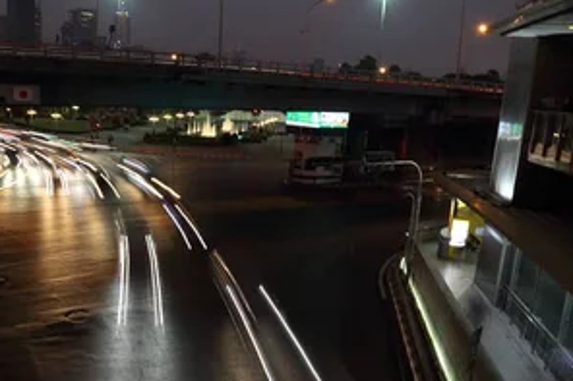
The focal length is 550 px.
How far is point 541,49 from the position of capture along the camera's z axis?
17911mm

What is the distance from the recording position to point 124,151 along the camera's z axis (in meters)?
60.4

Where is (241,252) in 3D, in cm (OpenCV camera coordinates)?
(-213, 281, 2447)

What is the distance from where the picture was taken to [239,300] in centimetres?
1853

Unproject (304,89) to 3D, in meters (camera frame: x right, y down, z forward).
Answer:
(1.06, -7.10, 40.33)

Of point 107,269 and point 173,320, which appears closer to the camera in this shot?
point 173,320

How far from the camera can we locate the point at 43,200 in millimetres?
32609

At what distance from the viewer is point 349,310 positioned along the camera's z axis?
61.1ft

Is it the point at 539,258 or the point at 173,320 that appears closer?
the point at 539,258

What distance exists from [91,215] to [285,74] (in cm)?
1589

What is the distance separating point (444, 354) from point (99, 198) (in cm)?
2532

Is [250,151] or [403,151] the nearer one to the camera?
[403,151]

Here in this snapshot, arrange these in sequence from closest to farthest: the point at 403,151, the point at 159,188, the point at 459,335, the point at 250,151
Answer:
1. the point at 459,335
2. the point at 159,188
3. the point at 403,151
4. the point at 250,151

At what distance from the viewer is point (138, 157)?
184ft

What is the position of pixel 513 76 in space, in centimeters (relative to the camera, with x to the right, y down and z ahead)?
(704, -356, 1913)

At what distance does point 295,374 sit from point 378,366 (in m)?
2.42

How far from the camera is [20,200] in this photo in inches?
1267

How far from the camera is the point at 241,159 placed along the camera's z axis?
60119 mm

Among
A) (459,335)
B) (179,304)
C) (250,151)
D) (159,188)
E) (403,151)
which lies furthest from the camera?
(250,151)

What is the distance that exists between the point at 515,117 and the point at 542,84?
118cm

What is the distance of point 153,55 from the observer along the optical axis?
105 feet

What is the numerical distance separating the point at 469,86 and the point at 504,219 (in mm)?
45249

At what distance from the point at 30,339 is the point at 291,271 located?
10.8 metres
